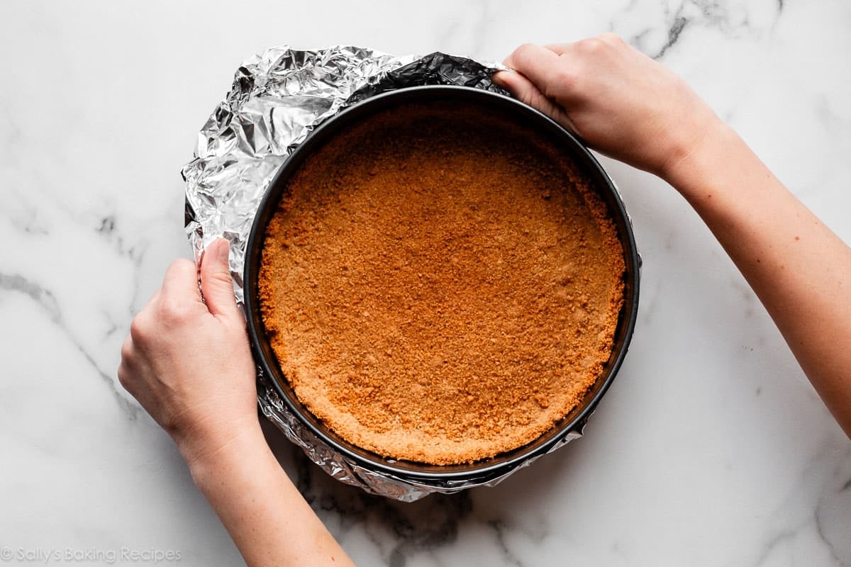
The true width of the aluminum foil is 26 centimeters.
